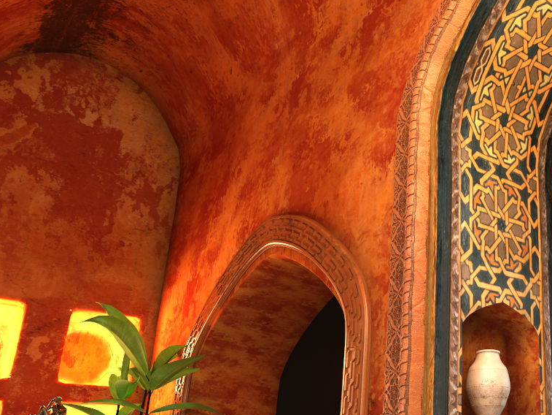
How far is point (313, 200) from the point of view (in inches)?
176

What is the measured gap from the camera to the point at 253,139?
584 centimetres

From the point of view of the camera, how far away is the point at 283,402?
229 inches

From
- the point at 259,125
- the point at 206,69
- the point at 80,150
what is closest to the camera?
the point at 259,125

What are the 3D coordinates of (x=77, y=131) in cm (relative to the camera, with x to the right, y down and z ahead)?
(-193, -74, 726)

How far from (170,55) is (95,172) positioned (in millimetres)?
1411

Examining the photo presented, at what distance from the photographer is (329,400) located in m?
5.12

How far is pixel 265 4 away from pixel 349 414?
12.0 feet

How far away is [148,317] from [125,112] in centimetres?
224

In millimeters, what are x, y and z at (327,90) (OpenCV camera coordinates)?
(361, -855, 4750)

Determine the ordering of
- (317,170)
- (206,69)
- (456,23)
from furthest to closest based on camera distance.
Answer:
1. (206,69)
2. (317,170)
3. (456,23)

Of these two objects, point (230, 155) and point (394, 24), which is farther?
point (230, 155)

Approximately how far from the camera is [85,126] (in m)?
7.32

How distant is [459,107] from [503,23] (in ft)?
1.78

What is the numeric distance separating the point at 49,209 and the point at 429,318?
4.82 m

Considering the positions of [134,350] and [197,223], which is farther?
[197,223]

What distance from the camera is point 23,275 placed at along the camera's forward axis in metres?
6.62

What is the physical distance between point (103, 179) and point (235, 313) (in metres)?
2.49

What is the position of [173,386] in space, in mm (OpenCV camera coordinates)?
(-879, 1628, 6043)

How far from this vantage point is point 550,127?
3866 millimetres

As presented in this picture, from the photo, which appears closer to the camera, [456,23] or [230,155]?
[456,23]

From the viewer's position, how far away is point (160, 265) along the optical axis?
23.6 feet

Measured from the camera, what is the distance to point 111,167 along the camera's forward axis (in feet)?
23.9
